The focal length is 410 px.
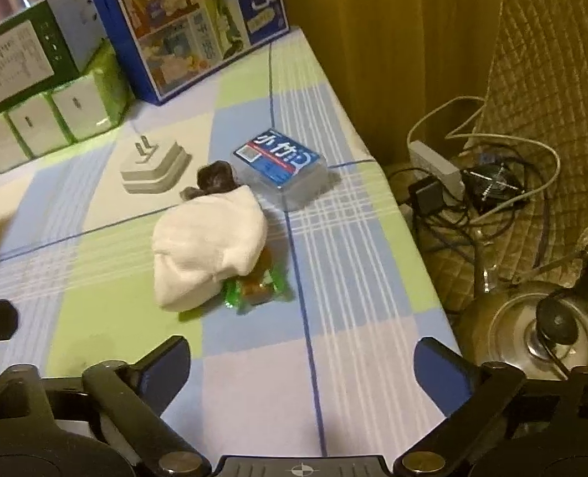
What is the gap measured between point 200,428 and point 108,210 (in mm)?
279

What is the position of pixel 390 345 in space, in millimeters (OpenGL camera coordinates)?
(62, -69, -258)

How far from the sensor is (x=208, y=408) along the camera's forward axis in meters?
0.251

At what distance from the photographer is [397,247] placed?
0.314 m

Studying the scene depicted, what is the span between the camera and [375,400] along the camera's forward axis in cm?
23.4

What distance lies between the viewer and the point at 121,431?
2.54 inches

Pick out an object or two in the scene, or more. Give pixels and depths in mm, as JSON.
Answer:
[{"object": "green snack packet", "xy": [259, 290], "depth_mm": 294}, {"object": "checked table", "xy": [358, 304], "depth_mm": 285}, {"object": "white cloth", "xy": [206, 248], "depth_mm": 293}, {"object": "kettle", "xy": [541, 331], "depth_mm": 352}, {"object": "blue label", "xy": [284, 162], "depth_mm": 363}, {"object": "dark scrunchie", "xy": [214, 179], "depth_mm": 369}]

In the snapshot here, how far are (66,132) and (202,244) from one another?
410 millimetres

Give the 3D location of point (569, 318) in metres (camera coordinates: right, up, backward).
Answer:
(0.270, -0.078, -0.337)

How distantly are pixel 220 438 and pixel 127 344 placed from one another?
0.374 feet

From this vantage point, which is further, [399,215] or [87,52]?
[87,52]

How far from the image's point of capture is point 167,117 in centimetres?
54.1

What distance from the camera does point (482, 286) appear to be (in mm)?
490

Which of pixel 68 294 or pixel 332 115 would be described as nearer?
pixel 68 294

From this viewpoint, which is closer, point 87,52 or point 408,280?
point 408,280

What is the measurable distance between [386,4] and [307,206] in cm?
57.2

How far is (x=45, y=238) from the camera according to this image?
42.0 cm

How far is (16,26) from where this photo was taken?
1.367 feet
